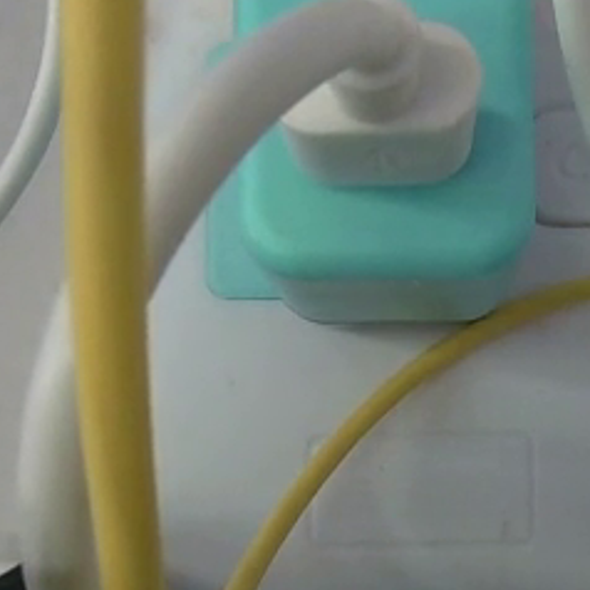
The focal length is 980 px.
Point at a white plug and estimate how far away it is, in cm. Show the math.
Pixel: (385, 125)
Edges: (344, 185), (451, 27)
Apparent size = sqrt((451 - 344)**2 + (185 - 27)**2) = 191 px
Physical size ~ 1.7 cm
Depth = focal length * physical size / apparent size = 980 * 1.7 / 191 = 8.7 cm
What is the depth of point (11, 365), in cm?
26.5
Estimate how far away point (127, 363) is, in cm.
6.1
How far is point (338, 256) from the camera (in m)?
0.09
